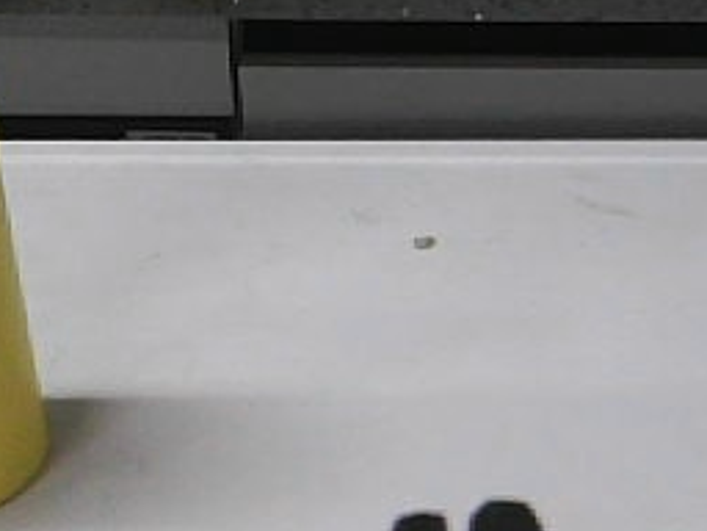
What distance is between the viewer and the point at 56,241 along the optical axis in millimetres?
526

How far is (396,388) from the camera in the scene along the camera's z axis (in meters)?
0.434

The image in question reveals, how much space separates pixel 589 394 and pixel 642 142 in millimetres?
189

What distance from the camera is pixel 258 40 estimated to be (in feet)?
1.969

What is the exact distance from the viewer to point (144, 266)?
507 millimetres

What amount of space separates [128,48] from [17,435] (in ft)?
0.795

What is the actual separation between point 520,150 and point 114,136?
0.180 meters

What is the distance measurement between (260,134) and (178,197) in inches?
2.68

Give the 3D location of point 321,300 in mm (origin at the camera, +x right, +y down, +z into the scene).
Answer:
(-11, 12, 482)

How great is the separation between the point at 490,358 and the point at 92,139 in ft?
0.809

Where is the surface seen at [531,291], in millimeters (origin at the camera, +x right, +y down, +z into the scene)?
(64, 9, 482)

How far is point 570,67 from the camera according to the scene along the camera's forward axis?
58.2 centimetres

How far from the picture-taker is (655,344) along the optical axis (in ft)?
1.472

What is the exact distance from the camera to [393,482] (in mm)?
394

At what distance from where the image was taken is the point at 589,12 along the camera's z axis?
548 mm

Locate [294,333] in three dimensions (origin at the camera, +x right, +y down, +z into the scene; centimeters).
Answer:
(-2.0, 2.3, 46.5)

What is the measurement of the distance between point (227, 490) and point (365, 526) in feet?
0.142

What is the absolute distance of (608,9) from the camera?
1.793 ft

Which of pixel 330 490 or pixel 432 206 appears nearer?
pixel 330 490
